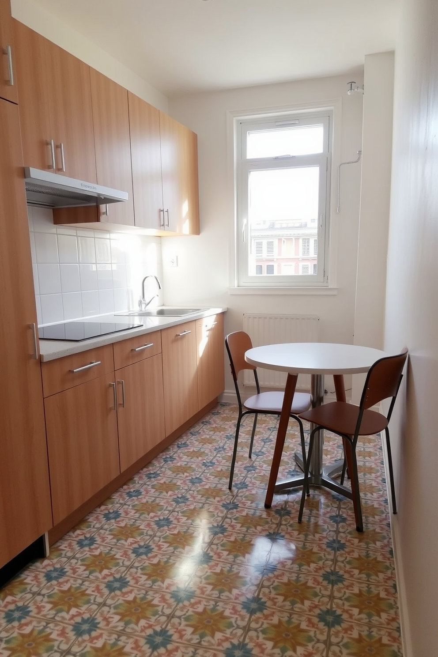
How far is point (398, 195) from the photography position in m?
2.60

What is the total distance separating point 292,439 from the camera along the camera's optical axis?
322 cm

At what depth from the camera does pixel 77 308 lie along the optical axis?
2.88 meters

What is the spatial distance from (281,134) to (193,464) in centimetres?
282

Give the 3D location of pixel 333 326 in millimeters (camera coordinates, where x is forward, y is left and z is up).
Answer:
(3707, -979, 17)

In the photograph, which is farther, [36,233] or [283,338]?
[283,338]

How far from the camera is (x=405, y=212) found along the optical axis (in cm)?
210

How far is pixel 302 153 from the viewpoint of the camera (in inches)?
146

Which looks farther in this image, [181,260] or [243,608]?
[181,260]

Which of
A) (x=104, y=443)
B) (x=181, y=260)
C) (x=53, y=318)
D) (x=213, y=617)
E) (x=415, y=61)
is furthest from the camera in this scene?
(x=181, y=260)

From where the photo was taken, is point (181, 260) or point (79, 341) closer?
point (79, 341)

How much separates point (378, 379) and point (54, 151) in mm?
1830

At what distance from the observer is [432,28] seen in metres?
1.34

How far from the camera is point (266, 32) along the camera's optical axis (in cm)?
280

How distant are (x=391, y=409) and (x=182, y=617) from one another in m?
1.25

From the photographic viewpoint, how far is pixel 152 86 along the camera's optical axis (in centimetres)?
363

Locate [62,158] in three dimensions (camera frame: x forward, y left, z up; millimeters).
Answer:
(2139, 770, 839)

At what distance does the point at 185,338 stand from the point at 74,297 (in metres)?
0.80

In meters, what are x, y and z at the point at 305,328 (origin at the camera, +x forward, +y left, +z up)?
(3.70, -0.74, 0.00)

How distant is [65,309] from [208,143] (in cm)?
207

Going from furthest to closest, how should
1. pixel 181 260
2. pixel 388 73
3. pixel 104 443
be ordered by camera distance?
pixel 181 260 > pixel 388 73 > pixel 104 443

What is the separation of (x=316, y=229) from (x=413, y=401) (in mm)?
2354

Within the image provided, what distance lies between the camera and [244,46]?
9.74 ft
